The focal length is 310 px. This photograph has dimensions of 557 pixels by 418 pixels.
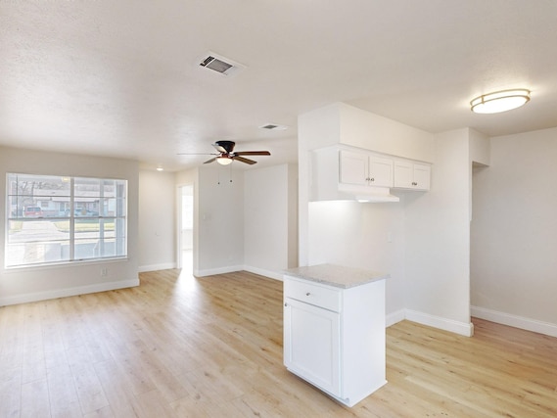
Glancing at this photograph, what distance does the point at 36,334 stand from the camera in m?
3.72

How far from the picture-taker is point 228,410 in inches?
91.4

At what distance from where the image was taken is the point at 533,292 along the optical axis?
155 inches

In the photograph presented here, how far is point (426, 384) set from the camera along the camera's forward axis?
2670 mm

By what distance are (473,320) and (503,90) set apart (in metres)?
3.15

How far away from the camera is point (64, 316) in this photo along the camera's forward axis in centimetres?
434

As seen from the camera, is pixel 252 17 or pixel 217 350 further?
pixel 217 350

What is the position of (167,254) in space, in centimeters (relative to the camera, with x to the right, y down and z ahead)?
(-281, 114, 775)

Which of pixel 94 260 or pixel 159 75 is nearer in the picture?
pixel 159 75

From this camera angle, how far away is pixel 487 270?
4.32 metres

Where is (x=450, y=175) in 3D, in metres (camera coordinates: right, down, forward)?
(2.17, -0.42, 3.90)

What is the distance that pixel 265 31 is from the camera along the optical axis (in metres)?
1.74

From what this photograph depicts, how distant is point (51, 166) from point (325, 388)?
5529 mm

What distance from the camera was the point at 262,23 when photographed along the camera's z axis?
1.67m

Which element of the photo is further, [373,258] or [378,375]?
[373,258]

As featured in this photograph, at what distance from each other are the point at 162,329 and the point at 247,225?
389 centimetres

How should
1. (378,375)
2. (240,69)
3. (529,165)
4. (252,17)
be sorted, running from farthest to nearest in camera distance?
1. (529,165)
2. (378,375)
3. (240,69)
4. (252,17)

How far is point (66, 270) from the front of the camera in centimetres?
536

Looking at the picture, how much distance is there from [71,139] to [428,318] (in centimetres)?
546

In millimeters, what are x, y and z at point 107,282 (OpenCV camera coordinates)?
(-3261, 1397, 5785)

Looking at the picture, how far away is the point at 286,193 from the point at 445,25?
4896mm

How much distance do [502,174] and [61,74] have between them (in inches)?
199

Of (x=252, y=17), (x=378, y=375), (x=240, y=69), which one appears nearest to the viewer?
(x=252, y=17)
